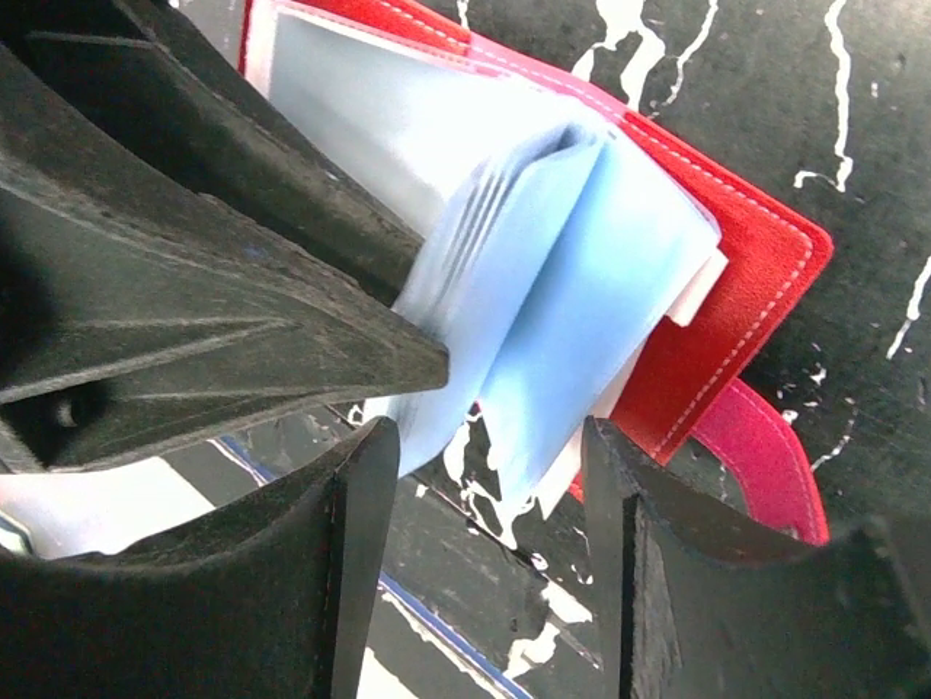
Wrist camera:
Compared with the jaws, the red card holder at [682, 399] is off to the right.
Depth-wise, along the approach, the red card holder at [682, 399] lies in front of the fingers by 13 mm.
